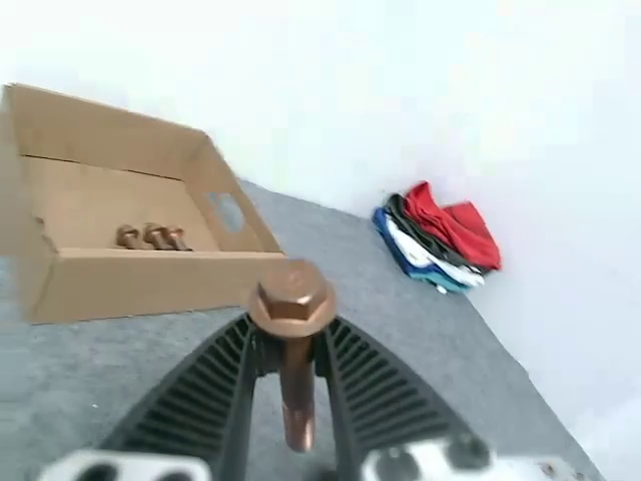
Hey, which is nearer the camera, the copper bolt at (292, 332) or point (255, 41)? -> the copper bolt at (292, 332)
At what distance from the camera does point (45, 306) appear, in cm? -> about 28.7 cm
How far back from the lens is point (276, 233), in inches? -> about 22.1 in
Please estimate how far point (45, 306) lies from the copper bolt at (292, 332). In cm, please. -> about 24.1 cm
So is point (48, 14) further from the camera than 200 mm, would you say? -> yep
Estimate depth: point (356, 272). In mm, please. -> about 609 mm
